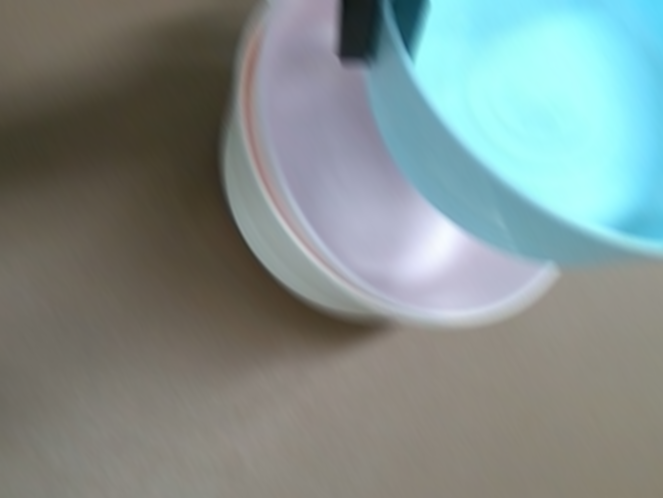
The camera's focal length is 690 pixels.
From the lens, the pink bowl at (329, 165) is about 239 mm away.
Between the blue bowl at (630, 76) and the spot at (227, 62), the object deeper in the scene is the spot at (227, 62).
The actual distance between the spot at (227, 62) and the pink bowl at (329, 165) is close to 52 mm.
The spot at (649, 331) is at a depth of 313 mm.
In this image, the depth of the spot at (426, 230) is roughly 249 mm.
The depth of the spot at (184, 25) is 241 mm.
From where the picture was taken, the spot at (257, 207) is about 206 mm away.
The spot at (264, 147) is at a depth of 194 mm.
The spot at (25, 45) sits 212 mm from the camera.
